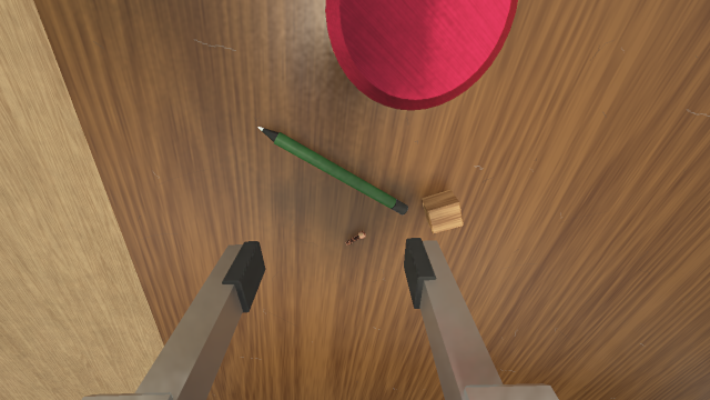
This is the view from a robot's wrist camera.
Comparing the point at 307,120 and the can located at 417,46, the smaller distance from the camera belongs to the can located at 417,46.
Looking at the pen located at 334,170 and the point at 597,206, the camera sits closer to the pen located at 334,170.
From the viewpoint of this photo, the block located at 443,211 is 23.3 cm away.
The distance from the camera to the bolt located at 356,238 is 26.9 cm.
From the look of it, the point at 234,197 is 25.0 cm from the camera.
Measured from the camera, the farther of the point at 253,335 and the point at 649,149 is the point at 253,335.
